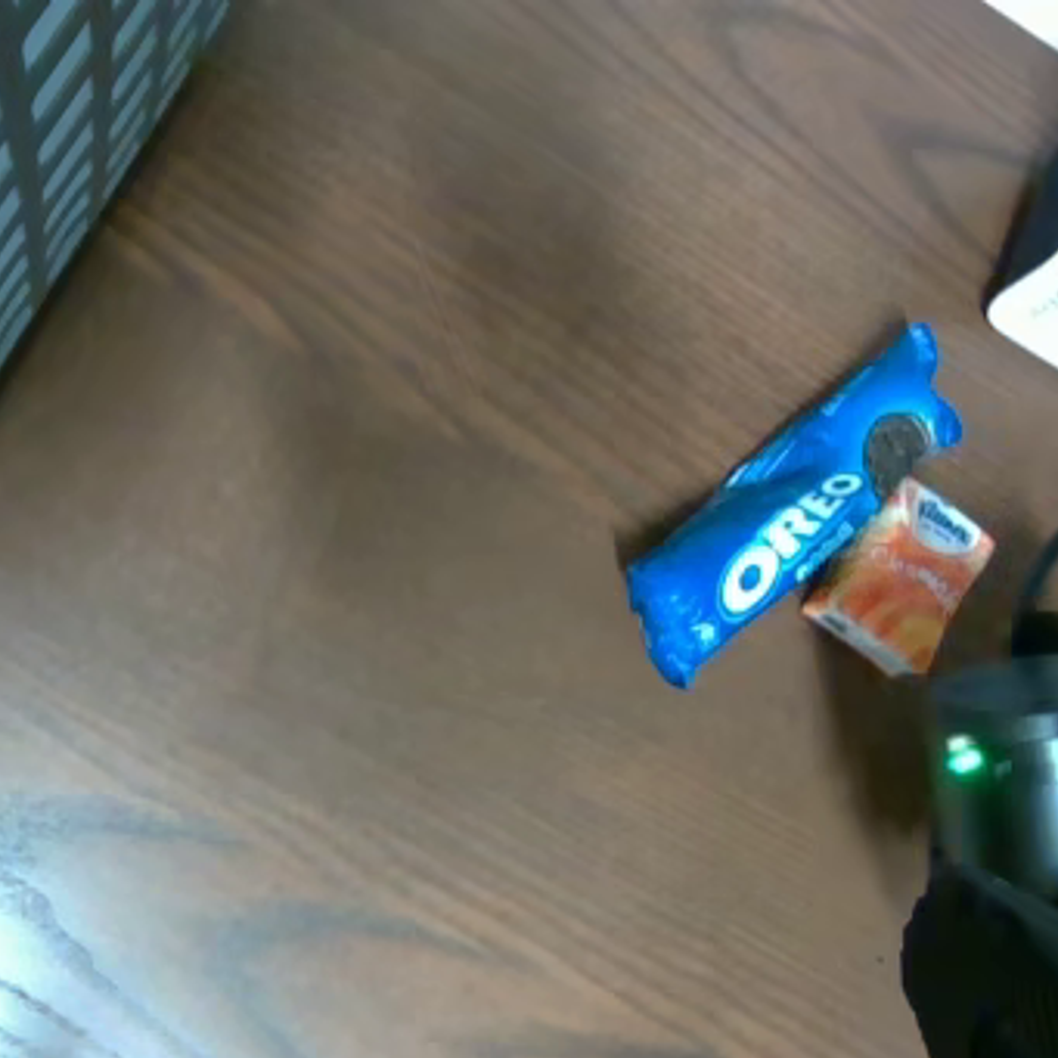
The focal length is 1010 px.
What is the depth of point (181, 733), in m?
0.38
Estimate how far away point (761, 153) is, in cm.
47.1
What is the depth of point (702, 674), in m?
0.43
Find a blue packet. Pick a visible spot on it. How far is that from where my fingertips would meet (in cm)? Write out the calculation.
Where the fingertips would meet: pixel (412, 917), depth ≈ 9.5 cm
Blue packet: pixel (798, 497), depth ≈ 41.2 cm
Forward = object depth - fingertip depth = 41.2 - 9.5 = 31.7 cm
Right of the fingertips ≈ 15.5 cm
Down from the fingertips ≈ -6.0 cm
Straight-line distance = √(forward² + right² + down²) = √(31.7² + 15.5² + (-6.0)²) = 35.8 cm
